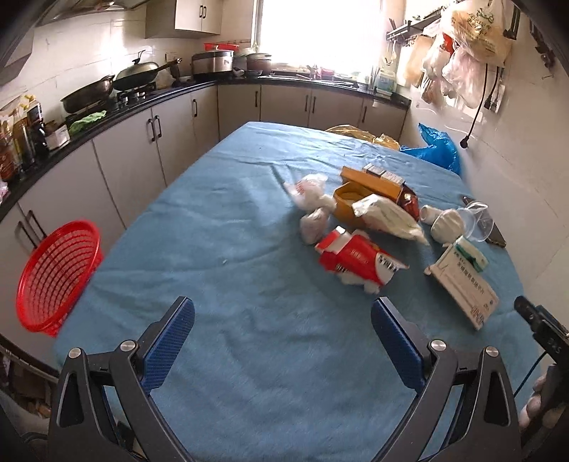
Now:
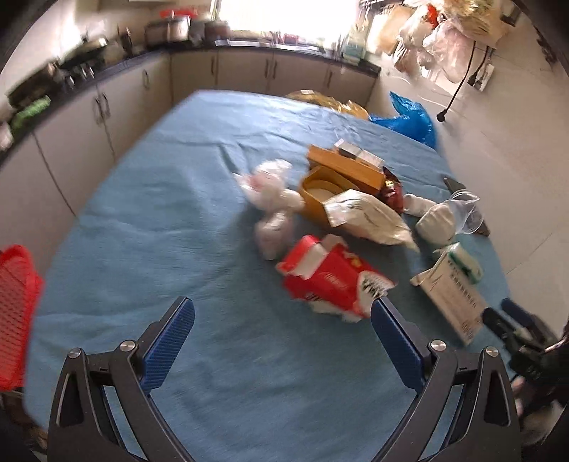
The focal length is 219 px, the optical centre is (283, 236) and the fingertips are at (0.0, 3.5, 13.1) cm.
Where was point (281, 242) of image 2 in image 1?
[318, 232]
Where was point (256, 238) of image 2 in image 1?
[300, 228]
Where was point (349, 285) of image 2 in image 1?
[369, 259]
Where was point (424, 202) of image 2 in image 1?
[437, 212]
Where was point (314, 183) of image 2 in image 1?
[346, 195]
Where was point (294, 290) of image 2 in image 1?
[327, 264]
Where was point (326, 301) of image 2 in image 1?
[351, 272]
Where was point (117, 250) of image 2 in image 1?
[185, 229]
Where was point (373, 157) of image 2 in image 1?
[394, 177]
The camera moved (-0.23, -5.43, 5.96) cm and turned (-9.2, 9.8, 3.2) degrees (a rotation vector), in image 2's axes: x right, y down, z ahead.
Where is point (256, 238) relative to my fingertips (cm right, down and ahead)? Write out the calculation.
Same point in image 1: (300, 228)
Lens distortion: small
Without the rotation = (300, 228) rotated by (9.2, -9.8, -3.2) degrees = (261, 192)
Parallax in y = 192 - 238 = -46 px
Pixels from centre = 192 - 236 = -44 px
Depth = (focal length · move down - pixels from centre · move ahead) / parallax = (219 · (-5.43) - (-44) · 5.96) / (-46) = (-1189.17 - (-262.24)) / (-46) = -926.93 / (-46) = 20.2 cm
Right of the camera = (x - centre x) · depth / focal length = (256 - 283) · 20.2 / 219 = -2.5 cm
Down from the camera = (y - centre y) · depth / focal length = (238 - 236) · 20.2 / 219 = 0.2 cm
From the fingertips = (right, down, depth) - fingertips = (-2.5, 0.2, 20.2) - (0.0, 3.5, 13.1) = (-2.5, -3.3, 7.1) cm
Between the fingers? no
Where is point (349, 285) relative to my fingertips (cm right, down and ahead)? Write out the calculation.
Same point in image 1: (369, 259)
Lens distortion: small
Without the rotation = (369, 259) rotated by (9.2, -9.8, -3.2) degrees = (328, 220)
Parallax in y = 220 - 285 = -65 px
Pixels from centre = 220 - 236 = -16 px
Depth = (focal length · move down - pixels from centre · move ahead) / parallax = (219 · (-5.43) - (-16) · 5.96) / (-65) = (-1189.17 - (-95.36)) / (-65) = -1093.81 / (-65) = 16.8 cm
Right of the camera ≈ 5.3 cm
Down from the camera ≈ 3.9 cm
From the fingertips = (right, down, depth) - fingertips = (5.3, 3.9, 16.8) - (0.0, 3.5, 13.1) = (5.3, 0.4, 3.7) cm
Between the fingers? no
